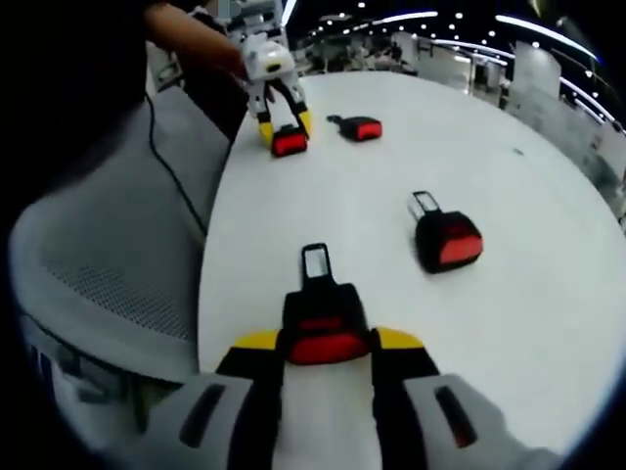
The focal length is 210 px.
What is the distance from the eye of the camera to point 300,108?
0.976 ft

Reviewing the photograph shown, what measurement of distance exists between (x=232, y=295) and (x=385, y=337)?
0.123m

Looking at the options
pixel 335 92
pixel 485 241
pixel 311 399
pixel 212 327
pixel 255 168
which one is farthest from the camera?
pixel 335 92

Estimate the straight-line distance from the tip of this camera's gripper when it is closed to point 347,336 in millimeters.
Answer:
26

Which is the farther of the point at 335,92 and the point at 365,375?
the point at 335,92

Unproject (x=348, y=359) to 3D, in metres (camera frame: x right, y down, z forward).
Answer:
(0.017, 0.072, 0.107)

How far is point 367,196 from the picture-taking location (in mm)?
214

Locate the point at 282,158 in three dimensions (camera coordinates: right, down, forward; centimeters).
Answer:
(-5.8, -12.4, 29.5)

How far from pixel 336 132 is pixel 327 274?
0.290m

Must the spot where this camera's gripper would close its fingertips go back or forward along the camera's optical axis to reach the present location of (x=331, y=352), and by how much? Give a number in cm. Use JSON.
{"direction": "back", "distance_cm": 2.3}

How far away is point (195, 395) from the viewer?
4.4cm

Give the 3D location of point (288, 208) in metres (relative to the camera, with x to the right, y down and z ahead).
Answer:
(-0.034, -0.033, 0.216)

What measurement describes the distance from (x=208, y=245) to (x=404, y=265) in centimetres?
19.1

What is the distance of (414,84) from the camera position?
0.725 meters

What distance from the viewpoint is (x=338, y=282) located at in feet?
0.506

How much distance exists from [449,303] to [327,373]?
0.103 metres

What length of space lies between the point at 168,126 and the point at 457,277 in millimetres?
404

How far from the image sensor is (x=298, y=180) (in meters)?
0.248

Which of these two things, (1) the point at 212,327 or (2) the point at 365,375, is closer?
(2) the point at 365,375

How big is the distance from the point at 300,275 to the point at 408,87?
0.978 m

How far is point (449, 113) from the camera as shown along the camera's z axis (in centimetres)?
42.9

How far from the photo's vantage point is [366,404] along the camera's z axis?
94 millimetres

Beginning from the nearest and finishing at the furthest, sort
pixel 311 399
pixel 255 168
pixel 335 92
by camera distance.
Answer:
pixel 311 399
pixel 255 168
pixel 335 92

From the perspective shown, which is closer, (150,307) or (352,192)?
(150,307)

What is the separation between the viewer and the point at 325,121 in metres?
0.389

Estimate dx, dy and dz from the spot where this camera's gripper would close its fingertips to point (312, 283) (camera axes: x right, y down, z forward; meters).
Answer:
(-0.009, -0.030, 0.018)

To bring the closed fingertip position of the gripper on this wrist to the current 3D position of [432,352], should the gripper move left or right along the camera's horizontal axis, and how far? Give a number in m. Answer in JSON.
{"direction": "right", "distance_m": 0.073}
